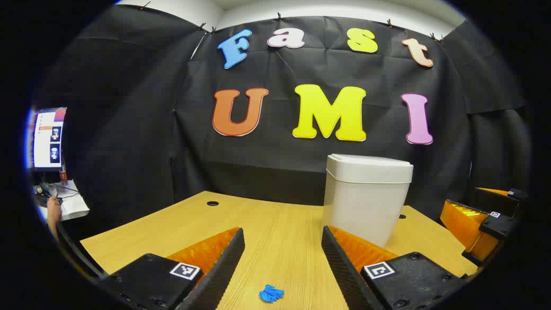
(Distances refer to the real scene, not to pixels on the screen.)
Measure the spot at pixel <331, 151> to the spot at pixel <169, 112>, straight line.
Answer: 86.9 cm
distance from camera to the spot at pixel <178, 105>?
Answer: 80.0 cm
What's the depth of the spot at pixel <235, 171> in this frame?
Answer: 77.7 cm
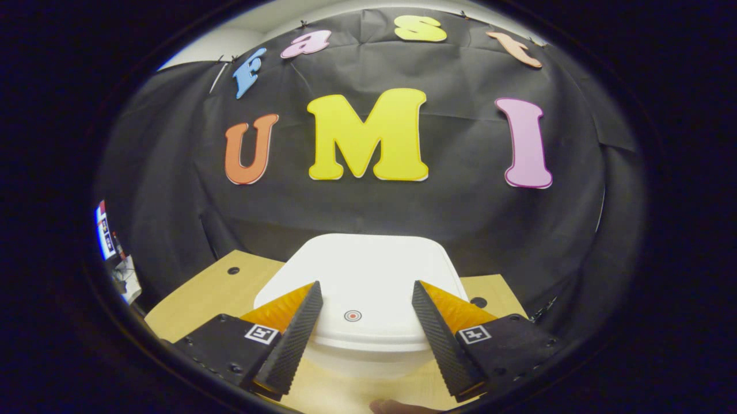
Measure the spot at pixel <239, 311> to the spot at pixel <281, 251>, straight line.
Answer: 33.3 cm
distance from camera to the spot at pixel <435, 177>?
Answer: 45.4 cm
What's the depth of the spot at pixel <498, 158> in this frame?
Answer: 37.6 cm
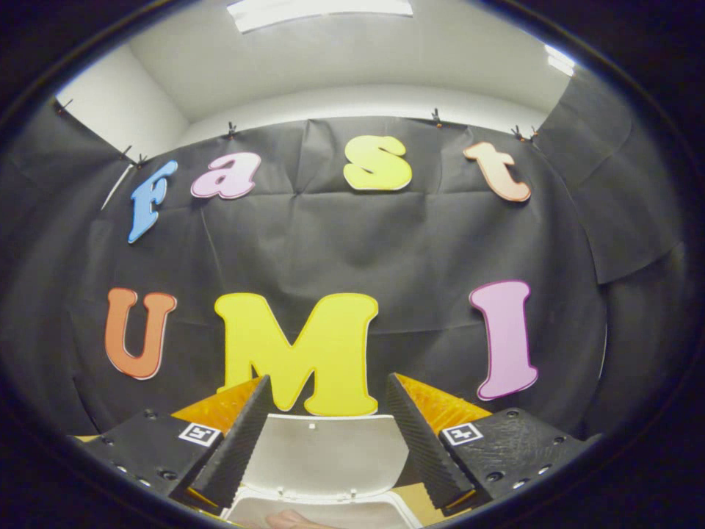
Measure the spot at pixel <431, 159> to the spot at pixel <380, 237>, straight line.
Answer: 34.9 cm
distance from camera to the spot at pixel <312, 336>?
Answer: 43.6 cm
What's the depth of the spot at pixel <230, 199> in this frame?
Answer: 57.5 cm
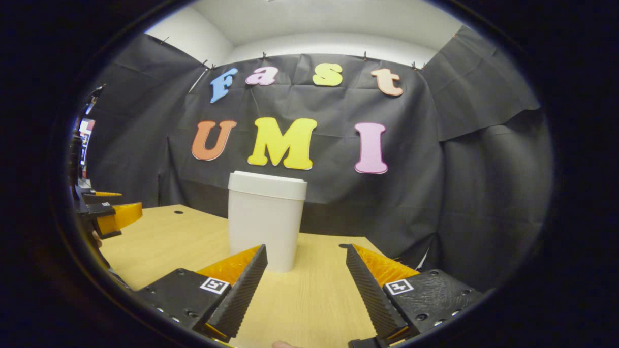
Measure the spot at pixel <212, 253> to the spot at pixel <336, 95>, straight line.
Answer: 104.6 cm
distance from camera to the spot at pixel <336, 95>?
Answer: 84.8 cm
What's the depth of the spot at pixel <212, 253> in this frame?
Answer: 39.4 cm
